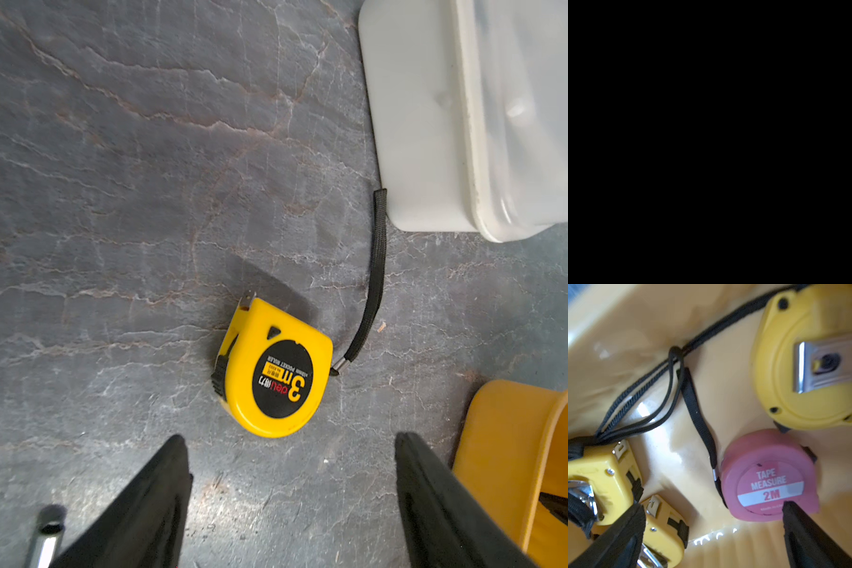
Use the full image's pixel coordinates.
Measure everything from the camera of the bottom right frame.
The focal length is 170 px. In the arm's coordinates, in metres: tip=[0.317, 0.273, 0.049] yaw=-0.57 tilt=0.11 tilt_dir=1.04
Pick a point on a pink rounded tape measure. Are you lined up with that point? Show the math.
Pink rounded tape measure: pixel (769, 478)
Going straight down, the gripper lands at: (713, 474)
Gap right in the picture ≈ 0.034 m
Gap up in the picture ≈ 0.014 m, ignoring height (the point only appears below the landing spot because of the viewpoint)
Picture right, in the arm's axes = (cos(yaw), sin(yaw)) = (cos(-0.57), sin(-0.57)) = (0.842, -0.540)
Picture up, in the arm's axes = (-sin(yaw), cos(yaw)) = (0.540, 0.842)
Move = gap right * picture right + gap up * picture up = 0.034 * (0.842, -0.540) + 0.014 * (0.540, 0.842) = (0.036, -0.007) m
Target = tip + move = (0.317, 0.273) + (0.036, -0.007) = (0.353, 0.266) m
Distance to move = sqrt(0.036^2 + (-0.007)^2) = 0.037 m
Lined up (within 0.02 m)? 0.037 >= 0.02, so no
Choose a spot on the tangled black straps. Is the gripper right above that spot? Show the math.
Tangled black straps: pixel (641, 395)
Going straight down, the gripper lands at: (713, 474)
Gap right in the picture ≈ -0.045 m
Gap up in the picture ≈ 0.057 m
Picture right, in the arm's axes = (cos(yaw), sin(yaw)) = (cos(-0.57), sin(-0.57)) = (0.842, -0.540)
Picture up, in the arm's axes = (-sin(yaw), cos(yaw)) = (0.540, 0.842)
Move = gap right * picture right + gap up * picture up = -0.045 * (0.842, -0.540) + 0.057 * (0.540, 0.842) = (-0.007, 0.072) m
Target = tip + move = (0.317, 0.273) + (-0.007, 0.072) = (0.310, 0.345) m
Distance to move = sqrt((-0.007)^2 + 0.072^2) = 0.072 m
Lined up (within 0.02 m)? 0.072 >= 0.02, so no
